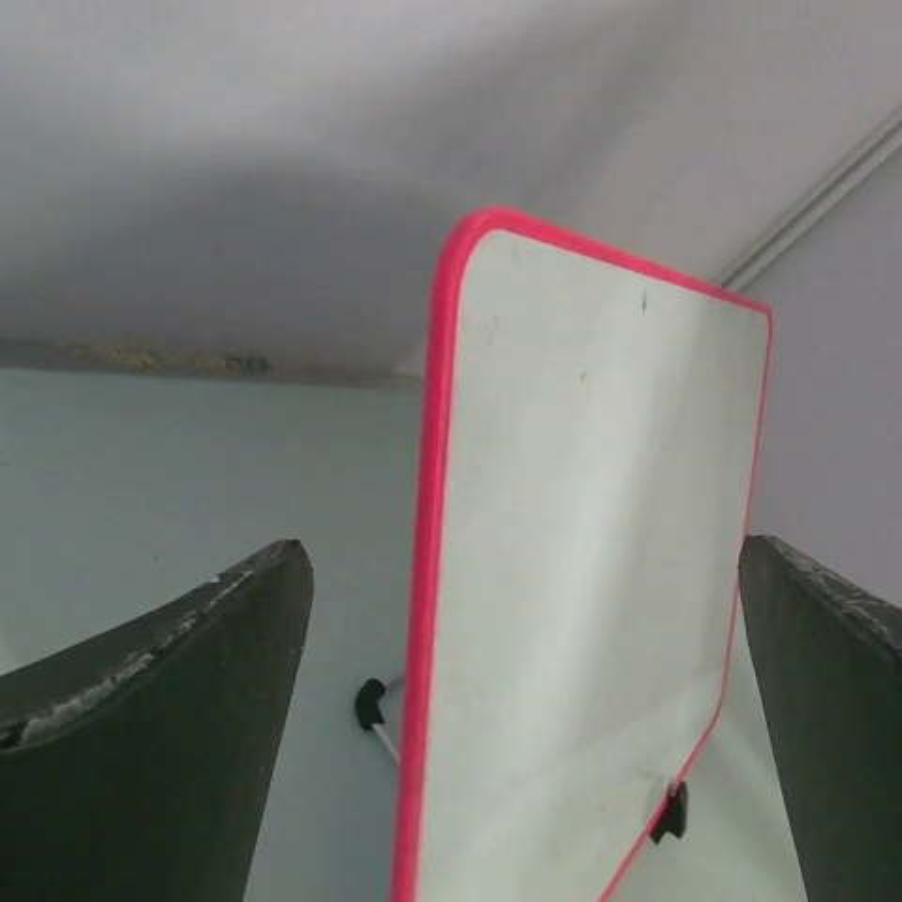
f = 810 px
> Along the horizontal axis, is the end effector right of the whiteboard at <594, 356>?
A) No B) Yes
A
> Would a 20 cm advance of the gripper push its fingertips past the spot where they're even with the whiteboard at <594, 356>?
A) Yes B) No
A
